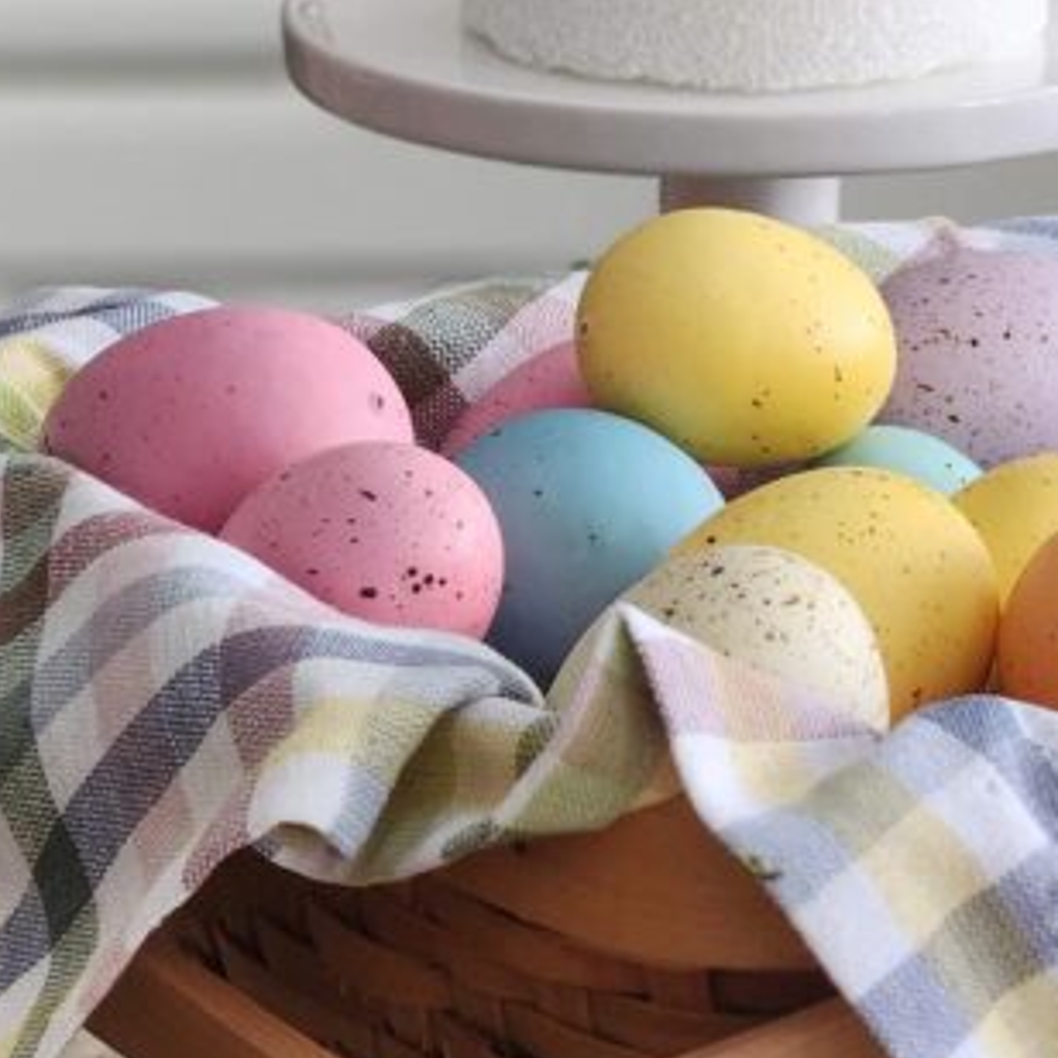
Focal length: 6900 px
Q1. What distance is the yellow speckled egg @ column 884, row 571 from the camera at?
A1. 1.102m

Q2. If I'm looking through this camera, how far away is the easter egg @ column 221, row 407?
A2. 1.162m

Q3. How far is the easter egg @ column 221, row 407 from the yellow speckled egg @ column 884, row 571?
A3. 0.122m

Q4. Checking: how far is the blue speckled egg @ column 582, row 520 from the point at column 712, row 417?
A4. 0.042m

